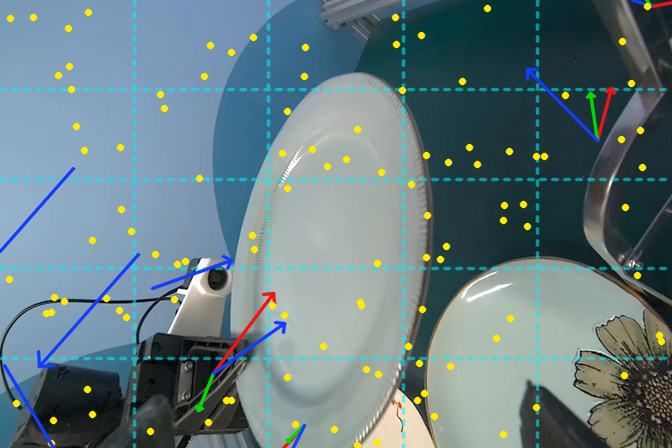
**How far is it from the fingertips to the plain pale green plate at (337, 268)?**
approx. 0.122 meters

